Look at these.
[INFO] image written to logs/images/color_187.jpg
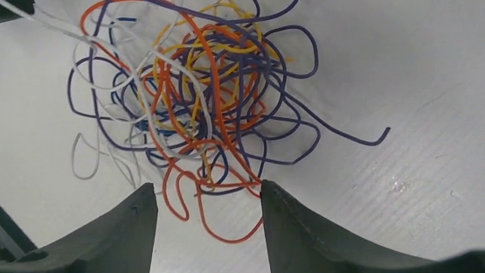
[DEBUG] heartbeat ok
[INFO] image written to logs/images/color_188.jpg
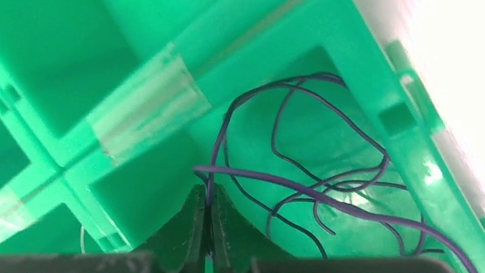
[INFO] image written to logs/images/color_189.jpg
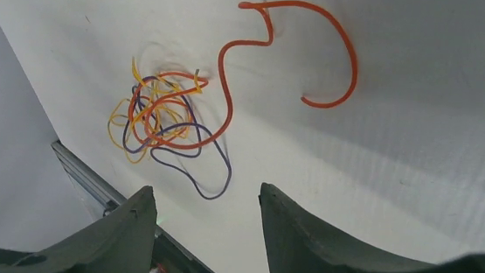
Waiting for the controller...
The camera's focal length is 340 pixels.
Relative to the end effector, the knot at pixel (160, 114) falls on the left.
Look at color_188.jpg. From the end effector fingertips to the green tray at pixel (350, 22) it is 9 cm.
